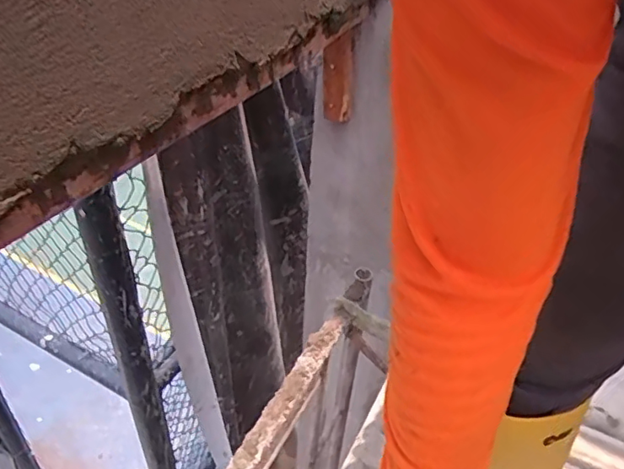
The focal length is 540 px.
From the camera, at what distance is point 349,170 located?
47.48 inches

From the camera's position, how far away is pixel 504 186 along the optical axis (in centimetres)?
27.6

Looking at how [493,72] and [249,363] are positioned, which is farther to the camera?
[249,363]

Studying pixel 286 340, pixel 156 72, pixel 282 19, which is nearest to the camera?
pixel 156 72

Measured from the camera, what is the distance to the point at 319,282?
1.50 meters

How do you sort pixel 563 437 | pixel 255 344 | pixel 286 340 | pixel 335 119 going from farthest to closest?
pixel 286 340, pixel 255 344, pixel 335 119, pixel 563 437

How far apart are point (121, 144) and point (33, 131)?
10.4cm

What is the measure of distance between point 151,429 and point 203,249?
2.043ft

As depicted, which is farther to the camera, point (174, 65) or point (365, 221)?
point (365, 221)

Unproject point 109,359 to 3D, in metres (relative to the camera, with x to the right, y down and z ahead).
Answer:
(-0.593, 0.366, 1.590)

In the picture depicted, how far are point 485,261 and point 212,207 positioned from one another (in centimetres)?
110.8

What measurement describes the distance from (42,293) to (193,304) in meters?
0.46

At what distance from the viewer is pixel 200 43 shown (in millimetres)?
591

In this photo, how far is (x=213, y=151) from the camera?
4.244ft

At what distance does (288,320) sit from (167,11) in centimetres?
156.6

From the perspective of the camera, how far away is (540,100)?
24.3 cm

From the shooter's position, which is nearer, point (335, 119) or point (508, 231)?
point (508, 231)

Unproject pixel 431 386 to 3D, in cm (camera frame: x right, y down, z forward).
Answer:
(7.7, 9.9, 35.2)

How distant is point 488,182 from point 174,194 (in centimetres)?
110.5

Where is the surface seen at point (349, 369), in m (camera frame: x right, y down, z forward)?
(0.098, 0.354, 1.423)

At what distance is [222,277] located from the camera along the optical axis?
1.55m

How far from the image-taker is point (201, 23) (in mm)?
582

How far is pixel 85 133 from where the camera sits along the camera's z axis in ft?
1.65
